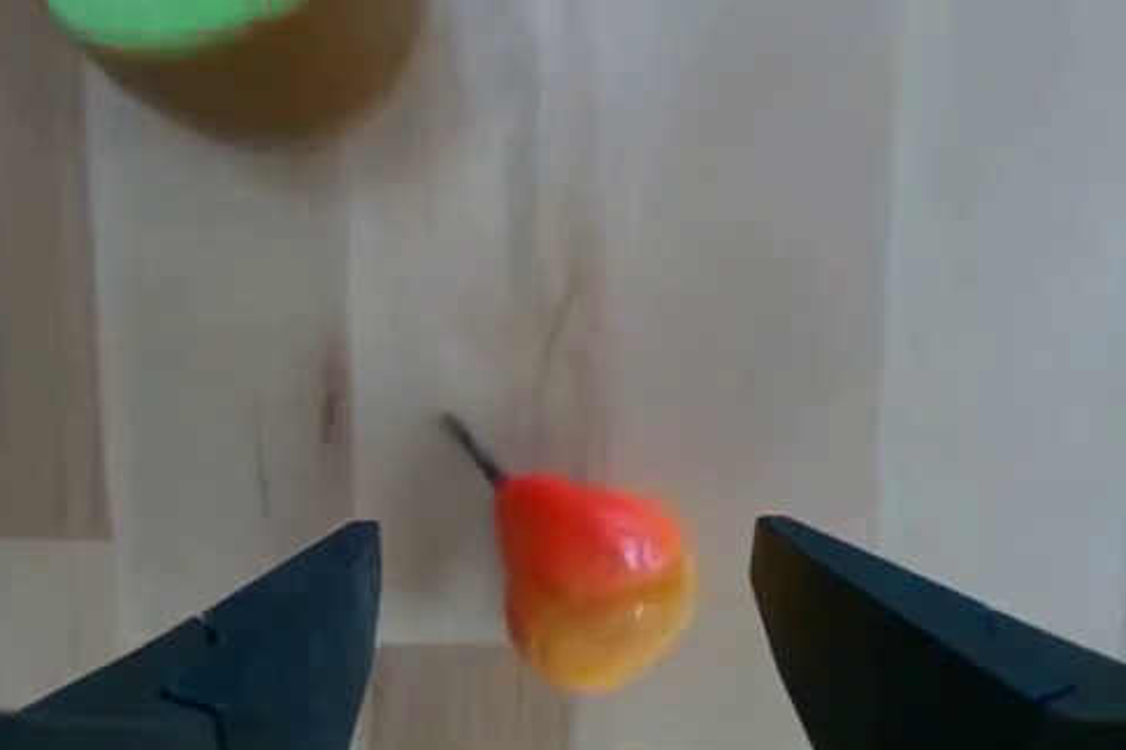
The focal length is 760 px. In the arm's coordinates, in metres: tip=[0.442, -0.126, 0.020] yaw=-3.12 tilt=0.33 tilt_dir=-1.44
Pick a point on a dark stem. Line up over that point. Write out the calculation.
Dark stem: pixel (456, 428)
Where the gripper would land: (581, 544)
Offset right in the image ≈ -0.020 m
Offset up in the image ≈ 0.015 m
Image right, in the arm's axes = (cos(yaw), sin(yaw)) = (cos(-3.12), sin(-3.12)) = (-1.000, -0.022)
Image up, in the arm's axes = (-sin(yaw), cos(yaw)) = (0.022, -1.000)
Move = offset right · image right + offset up · image up = -0.020 · (-1.000, -0.022) + 0.015 · (0.022, -1.000) = (0.020, -0.015) m
New position = tip + move = (0.442, -0.126) + (0.020, -0.015) = (0.462, -0.141) m
Distance to move = √(0.020² + (-0.015)²) = 0.025 m
Lined up before moving (within 0.02 m)? 0.025 ≥ 0.02, so no
